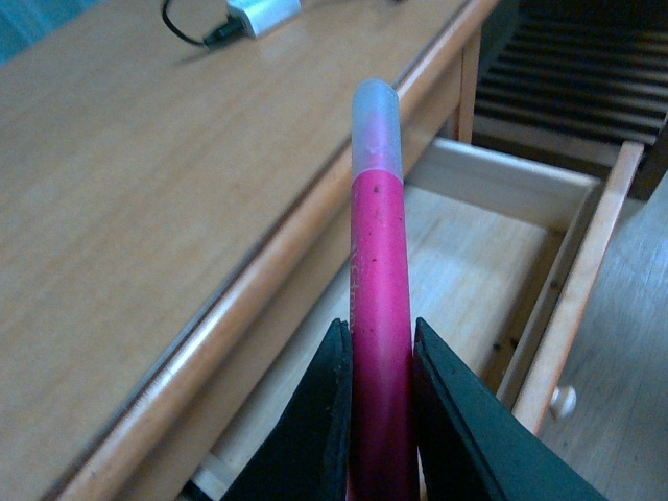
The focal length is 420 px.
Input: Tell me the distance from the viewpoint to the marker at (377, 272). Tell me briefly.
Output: Looks like 10.1 cm.
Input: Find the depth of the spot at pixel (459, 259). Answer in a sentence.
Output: The spot at pixel (459, 259) sits about 41.1 cm away.
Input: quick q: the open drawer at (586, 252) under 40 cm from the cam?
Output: Yes.
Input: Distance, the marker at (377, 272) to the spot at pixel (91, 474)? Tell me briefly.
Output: About 14.8 cm.
